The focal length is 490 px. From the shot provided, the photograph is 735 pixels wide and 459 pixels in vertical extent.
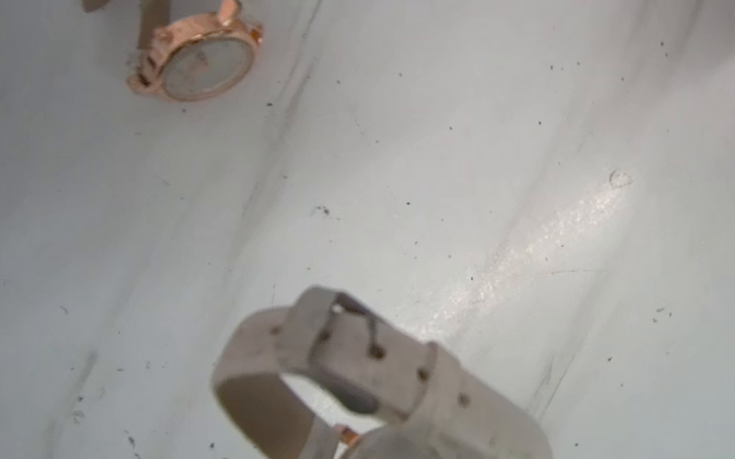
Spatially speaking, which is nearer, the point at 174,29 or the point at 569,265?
the point at 174,29

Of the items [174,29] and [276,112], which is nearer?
[174,29]

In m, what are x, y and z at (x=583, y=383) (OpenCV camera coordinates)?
(0.100, 0.067, 0.213)

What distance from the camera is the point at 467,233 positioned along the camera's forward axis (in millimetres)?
192

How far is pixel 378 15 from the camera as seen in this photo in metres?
0.170

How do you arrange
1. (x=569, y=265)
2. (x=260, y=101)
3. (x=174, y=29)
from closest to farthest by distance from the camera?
(x=174, y=29), (x=260, y=101), (x=569, y=265)

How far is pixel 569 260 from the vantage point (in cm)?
19.7

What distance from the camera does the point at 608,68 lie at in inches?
6.97

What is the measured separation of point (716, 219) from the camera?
0.196 metres

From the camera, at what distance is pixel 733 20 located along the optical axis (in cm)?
17.4

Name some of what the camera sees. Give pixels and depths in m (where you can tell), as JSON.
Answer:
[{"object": "white marble tabletop", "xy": [635, 12], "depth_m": 0.172}, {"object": "pale beige strap", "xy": [408, 382]}]

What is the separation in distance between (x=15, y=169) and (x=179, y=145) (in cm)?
4.5

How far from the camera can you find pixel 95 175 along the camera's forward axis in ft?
0.594

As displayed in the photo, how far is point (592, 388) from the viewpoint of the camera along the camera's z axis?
0.702 feet

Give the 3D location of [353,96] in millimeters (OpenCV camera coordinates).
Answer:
(-3, -43, 177)

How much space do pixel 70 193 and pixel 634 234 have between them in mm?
205

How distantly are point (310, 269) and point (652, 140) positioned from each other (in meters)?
0.146

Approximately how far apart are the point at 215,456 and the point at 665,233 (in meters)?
0.202
